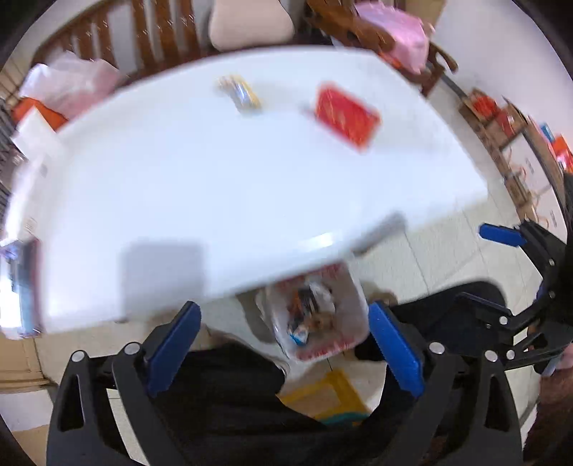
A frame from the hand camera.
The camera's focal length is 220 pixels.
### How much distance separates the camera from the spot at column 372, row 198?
24.6 cm

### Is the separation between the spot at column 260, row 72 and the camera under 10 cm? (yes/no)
no

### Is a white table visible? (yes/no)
yes

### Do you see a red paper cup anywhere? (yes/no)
no

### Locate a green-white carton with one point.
green-white carton not visible

